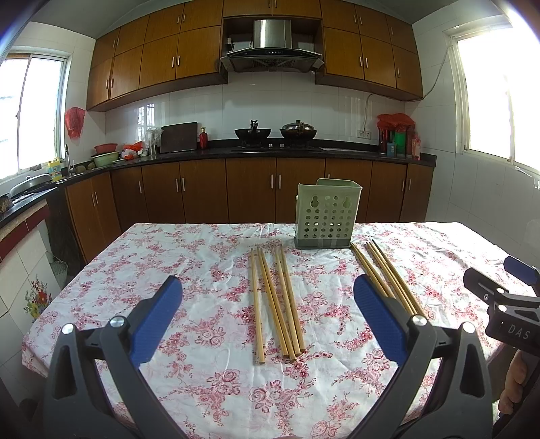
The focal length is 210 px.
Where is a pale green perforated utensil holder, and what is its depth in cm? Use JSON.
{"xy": [324, 214], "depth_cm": 42.2}
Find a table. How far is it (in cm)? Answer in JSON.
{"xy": [175, 256], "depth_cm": 41.2}
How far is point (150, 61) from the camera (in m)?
1.298
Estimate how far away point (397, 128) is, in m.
1.703
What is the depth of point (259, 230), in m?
0.544
